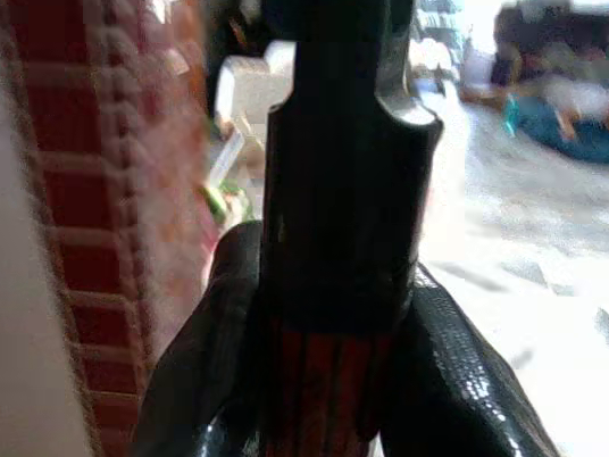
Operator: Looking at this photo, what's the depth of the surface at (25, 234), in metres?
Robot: Close to 0.291 m.
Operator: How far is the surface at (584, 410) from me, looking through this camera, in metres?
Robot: 1.044 m or so.
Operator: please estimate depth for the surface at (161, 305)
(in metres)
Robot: 0.343 m, roughly.
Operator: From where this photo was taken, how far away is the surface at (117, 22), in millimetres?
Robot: Its depth is about 234 mm.
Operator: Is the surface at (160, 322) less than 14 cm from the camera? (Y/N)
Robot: N
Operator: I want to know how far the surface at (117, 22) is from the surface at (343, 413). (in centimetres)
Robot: About 23.5 cm.
